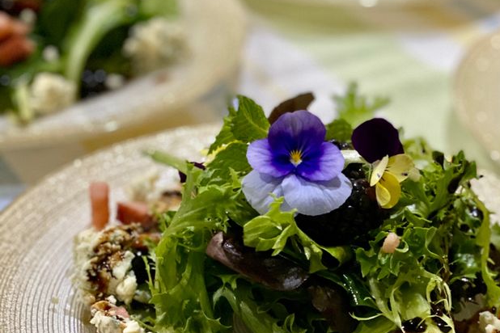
Grasp planning: width of the crumbled goat cheese at pixel (x=106, y=263)? Roughly is fine. Tell me briefly.
In reality, the crumbled goat cheese at pixel (x=106, y=263) is 22 mm wide.
Can you tell how far the crumbled goat cheese at pixel (x=106, y=263) is from the camera? Roughly is fine. Tell me briefly.
In camera coordinates, the crumbled goat cheese at pixel (x=106, y=263) has a depth of 517 mm.
Next: overall length of the blackberry at pixel (x=347, y=215). Roughly is fine. Tell me briefly.
The overall length of the blackberry at pixel (x=347, y=215) works out to 28 mm.
